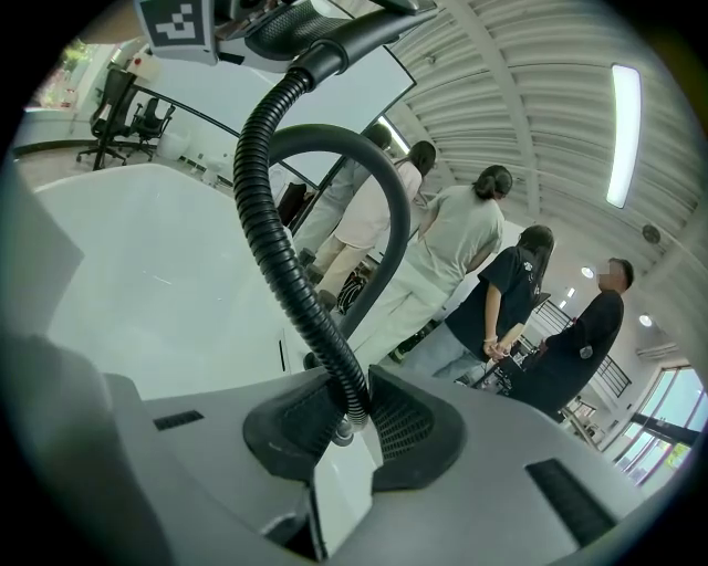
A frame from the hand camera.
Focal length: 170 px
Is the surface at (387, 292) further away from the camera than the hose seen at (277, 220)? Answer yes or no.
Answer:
Yes
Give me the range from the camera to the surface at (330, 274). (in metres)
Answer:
It's 1.152 metres away.
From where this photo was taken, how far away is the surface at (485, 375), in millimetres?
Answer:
Estimated at 1484 millimetres.
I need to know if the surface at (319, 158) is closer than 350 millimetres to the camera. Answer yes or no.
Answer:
No
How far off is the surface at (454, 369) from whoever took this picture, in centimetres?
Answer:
Its depth is about 77.1 centimetres.
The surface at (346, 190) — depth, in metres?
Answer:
Depth: 1.087 metres.
